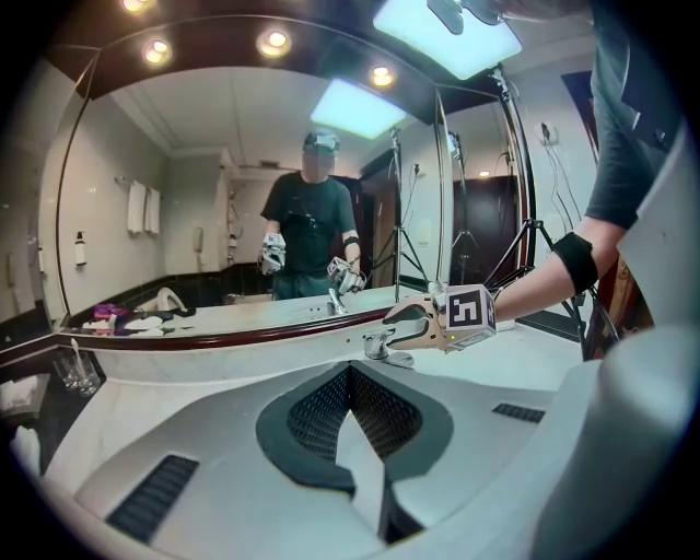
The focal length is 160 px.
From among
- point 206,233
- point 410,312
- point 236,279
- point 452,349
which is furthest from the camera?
point 236,279

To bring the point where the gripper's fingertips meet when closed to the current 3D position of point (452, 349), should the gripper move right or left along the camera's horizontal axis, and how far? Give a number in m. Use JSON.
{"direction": "right", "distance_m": 0.169}

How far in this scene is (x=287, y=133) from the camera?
122.0 cm

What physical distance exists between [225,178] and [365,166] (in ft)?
5.098

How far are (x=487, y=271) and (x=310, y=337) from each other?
0.952 m

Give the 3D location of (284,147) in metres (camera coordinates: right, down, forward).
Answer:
(-0.661, -1.390, 1.406)

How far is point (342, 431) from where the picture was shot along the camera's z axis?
0.237m

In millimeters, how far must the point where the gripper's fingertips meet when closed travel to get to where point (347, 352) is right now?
379

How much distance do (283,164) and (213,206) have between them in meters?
0.983

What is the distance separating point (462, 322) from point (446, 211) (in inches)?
36.56

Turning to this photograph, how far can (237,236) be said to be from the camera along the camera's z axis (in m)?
1.821

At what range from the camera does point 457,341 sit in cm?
20.9

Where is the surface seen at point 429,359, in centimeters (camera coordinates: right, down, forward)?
(23.9, 23.7, 42.7)

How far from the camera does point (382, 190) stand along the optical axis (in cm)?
169.2

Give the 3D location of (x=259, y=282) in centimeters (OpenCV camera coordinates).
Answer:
(-118.6, 5.5, 207.4)

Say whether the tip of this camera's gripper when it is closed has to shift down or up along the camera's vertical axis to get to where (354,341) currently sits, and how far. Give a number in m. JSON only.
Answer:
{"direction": "down", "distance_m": 0.129}

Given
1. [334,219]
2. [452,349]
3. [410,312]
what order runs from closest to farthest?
[452,349] < [410,312] < [334,219]

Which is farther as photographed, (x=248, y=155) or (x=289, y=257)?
(x=248, y=155)

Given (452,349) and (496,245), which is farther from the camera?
(496,245)

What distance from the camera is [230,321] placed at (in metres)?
0.645

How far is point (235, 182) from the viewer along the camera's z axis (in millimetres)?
1651

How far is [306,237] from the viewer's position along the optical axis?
0.927 metres

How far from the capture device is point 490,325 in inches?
7.49

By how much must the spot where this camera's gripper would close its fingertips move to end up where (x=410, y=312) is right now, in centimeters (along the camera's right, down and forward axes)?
(12.1, 1.6, 21.1)

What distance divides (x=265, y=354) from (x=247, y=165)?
6.768 ft

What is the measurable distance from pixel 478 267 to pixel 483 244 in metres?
0.131

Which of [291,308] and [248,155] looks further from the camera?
[248,155]
